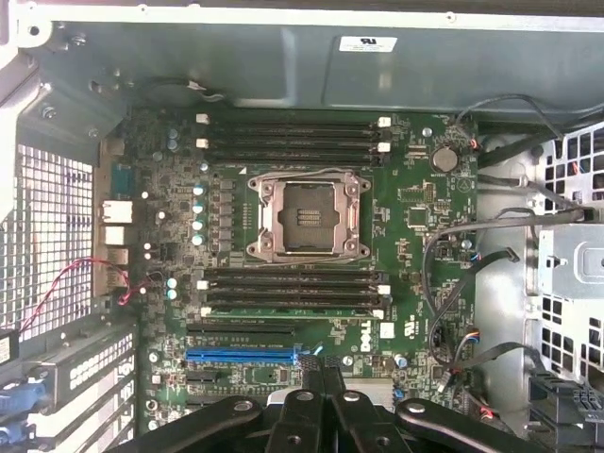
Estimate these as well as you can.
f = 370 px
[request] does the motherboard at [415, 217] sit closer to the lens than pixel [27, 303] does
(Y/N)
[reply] N
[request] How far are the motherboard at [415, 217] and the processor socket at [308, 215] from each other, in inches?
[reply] They're about 3.7 in apart.
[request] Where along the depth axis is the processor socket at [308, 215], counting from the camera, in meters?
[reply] The processor socket at [308, 215] sits about 0.317 m away.
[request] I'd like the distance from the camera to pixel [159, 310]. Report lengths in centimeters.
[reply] It's about 32.0 cm away.
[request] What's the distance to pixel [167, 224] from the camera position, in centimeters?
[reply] Approximately 32.0 cm.
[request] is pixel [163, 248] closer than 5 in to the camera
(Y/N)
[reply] N
